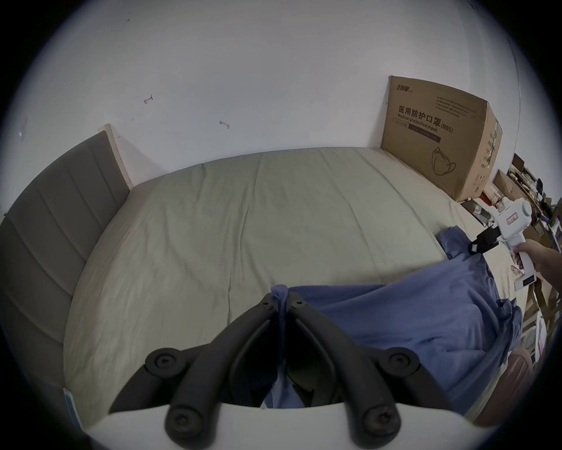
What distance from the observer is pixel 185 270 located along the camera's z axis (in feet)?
0.947

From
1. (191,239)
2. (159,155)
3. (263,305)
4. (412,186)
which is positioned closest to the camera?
(263,305)

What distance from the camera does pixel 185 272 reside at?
28.5cm

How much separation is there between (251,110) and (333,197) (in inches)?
21.45

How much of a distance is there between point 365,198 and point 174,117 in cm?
82.8

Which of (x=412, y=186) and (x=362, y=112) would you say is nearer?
(x=412, y=186)

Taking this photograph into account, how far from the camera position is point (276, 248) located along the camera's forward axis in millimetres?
325

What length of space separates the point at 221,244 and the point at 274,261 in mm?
121

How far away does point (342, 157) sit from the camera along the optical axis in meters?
0.690

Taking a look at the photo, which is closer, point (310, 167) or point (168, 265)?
point (168, 265)

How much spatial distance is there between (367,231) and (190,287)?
0.387 meters

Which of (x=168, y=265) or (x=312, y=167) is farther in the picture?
(x=312, y=167)

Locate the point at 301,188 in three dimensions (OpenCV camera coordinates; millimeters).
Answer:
(60, -112, 488)

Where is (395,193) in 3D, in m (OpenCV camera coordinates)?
(0.380, -0.106, 0.465)

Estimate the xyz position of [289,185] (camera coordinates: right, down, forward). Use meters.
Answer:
(0.027, -0.122, 0.500)

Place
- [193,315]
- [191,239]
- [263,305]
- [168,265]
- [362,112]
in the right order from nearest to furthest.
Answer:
1. [263,305]
2. [193,315]
3. [168,265]
4. [191,239]
5. [362,112]

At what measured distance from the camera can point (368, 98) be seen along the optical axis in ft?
2.151

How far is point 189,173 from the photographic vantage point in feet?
2.078

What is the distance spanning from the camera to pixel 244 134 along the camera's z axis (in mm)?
690

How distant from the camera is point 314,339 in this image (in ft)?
0.204

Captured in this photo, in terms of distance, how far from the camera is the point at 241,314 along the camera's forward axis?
23.0 cm

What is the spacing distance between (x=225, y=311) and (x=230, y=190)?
1.201 ft

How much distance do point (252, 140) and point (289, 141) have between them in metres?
0.187
